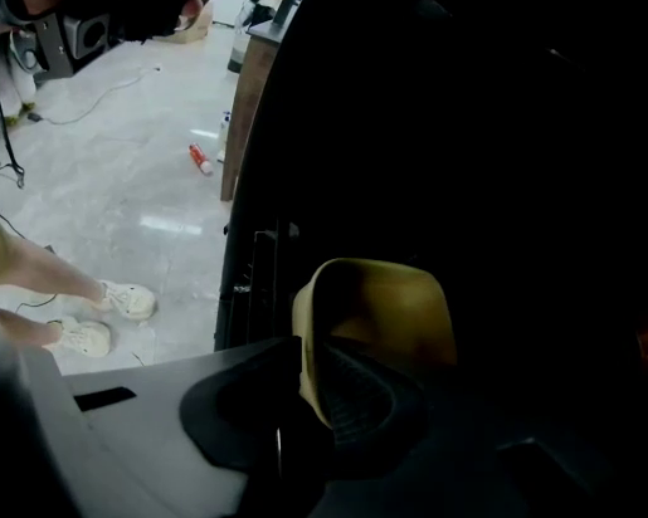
Depth ordering question: the point at (176, 223) in front of the point at (147, 260) relative to the camera? -> no
How far does the point at (196, 303) lie from the point of view of this shot? -> 68.7 centimetres
What depth would a depth sensor at the camera report for the point at (145, 210)? -> 67.5 centimetres
Depth difference? the point at (223, 102) vs. the point at (147, 128). -> 40.5 centimetres
